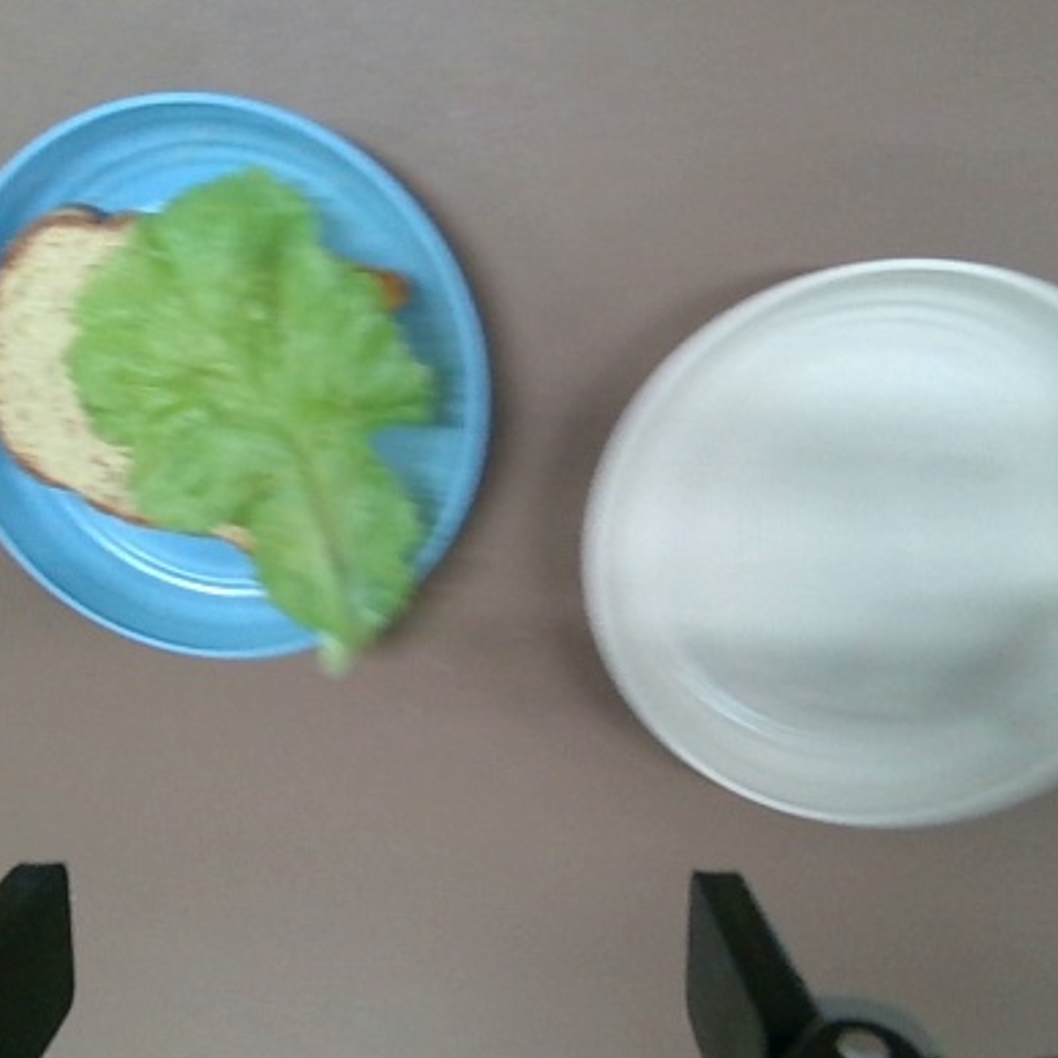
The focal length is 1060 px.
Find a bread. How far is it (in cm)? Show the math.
Location: (61, 246)
Edges: (50, 213), (77, 493)
Apparent size = √((77 − 50)² + (493 − 213)²) = 281 px
Real size ≈ 9.8 cm
Distance = focal length × real size / apparent size = 1060 × 9.8 / 281 = 37.0 cm
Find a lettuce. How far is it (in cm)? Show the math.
Location: (238, 355)
Edges: (127, 240), (412, 584)
Apparent size = √((412 − 127)² + (584 − 240)²) = 447 px
Real size ≈ 15.0 cm
Distance = focal length × real size / apparent size = 1060 × 15.0 / 447 = 35.6 cm
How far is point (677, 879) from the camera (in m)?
0.423
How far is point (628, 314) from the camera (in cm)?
36.6
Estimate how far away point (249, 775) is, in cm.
43.8
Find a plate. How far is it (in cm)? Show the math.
Location: (898, 546)
Edges: (901, 260), (901, 824)
Apparent size = 824 − 260 = 564 px
Real size ≈ 19.7 cm
Distance = focal length × real size / apparent size = 1060 × 19.7 / 564 = 37.0 cm
